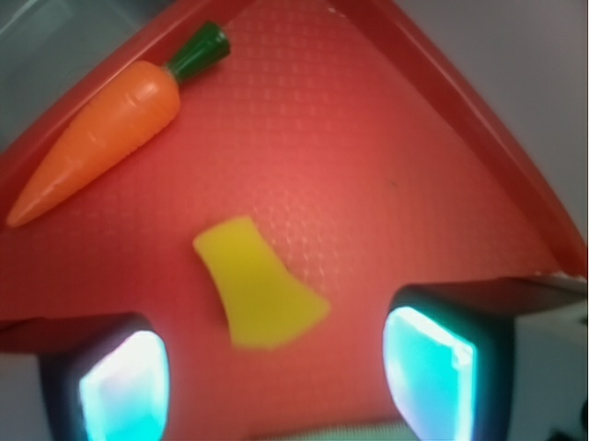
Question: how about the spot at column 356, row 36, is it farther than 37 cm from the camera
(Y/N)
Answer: N

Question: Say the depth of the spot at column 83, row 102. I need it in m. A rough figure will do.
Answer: 0.12 m

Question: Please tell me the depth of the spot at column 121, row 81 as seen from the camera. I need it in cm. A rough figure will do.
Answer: 12 cm

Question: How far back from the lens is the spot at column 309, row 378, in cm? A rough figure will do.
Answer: 15 cm

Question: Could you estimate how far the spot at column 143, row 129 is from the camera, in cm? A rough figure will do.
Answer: 13 cm

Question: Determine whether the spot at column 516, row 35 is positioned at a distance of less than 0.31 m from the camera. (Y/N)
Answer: Y

